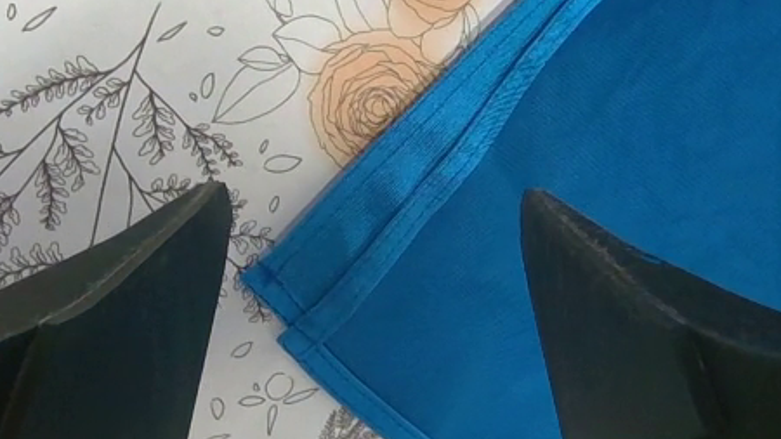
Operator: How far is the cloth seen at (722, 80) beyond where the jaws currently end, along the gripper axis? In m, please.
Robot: 0.067 metres.
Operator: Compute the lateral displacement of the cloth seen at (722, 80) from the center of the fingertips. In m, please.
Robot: Right by 0.111 metres.
